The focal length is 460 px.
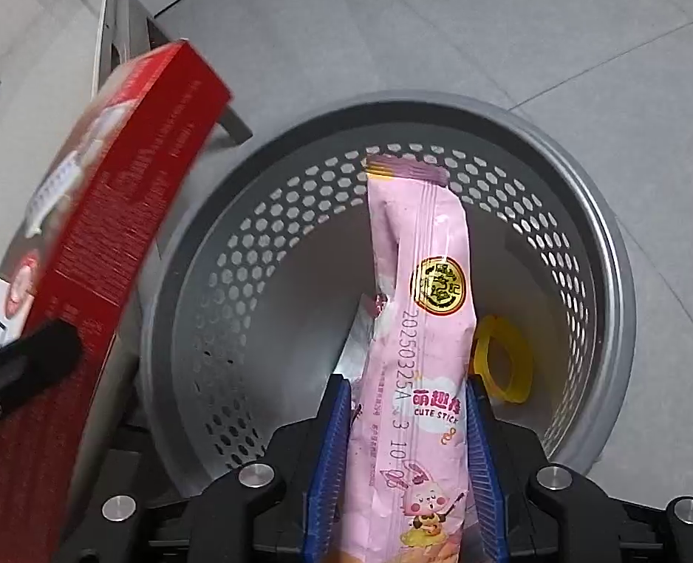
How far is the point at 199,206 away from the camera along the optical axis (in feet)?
0.915

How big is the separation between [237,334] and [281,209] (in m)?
0.095

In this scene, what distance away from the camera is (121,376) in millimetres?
248

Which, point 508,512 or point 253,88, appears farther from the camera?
point 253,88

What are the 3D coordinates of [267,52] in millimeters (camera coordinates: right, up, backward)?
(-322, 863, -1555)

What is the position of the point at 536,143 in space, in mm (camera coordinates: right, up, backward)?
(93, 70, -206)

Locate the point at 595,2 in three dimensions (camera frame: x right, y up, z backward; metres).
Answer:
(0.765, 0.913, -1.098)

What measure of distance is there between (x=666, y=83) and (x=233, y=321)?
123.7 centimetres

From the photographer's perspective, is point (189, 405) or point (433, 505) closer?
point (433, 505)

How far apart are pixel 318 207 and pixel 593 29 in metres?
1.261

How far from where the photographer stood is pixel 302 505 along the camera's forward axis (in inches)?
2.99

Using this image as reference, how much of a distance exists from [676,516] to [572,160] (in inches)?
7.24

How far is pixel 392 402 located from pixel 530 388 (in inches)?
12.07

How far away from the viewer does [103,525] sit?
64 millimetres

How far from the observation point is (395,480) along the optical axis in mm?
101

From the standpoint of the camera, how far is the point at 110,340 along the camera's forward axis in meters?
0.140

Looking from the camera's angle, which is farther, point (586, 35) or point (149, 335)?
point (586, 35)

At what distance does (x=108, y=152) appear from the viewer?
0.132m

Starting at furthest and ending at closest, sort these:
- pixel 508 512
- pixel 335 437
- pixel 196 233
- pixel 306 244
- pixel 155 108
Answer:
pixel 306 244 → pixel 196 233 → pixel 155 108 → pixel 335 437 → pixel 508 512

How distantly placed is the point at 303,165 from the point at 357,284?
146 millimetres

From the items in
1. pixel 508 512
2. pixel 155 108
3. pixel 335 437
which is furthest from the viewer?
pixel 155 108

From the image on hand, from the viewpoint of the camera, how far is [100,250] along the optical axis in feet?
0.442

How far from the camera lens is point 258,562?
6.5 centimetres
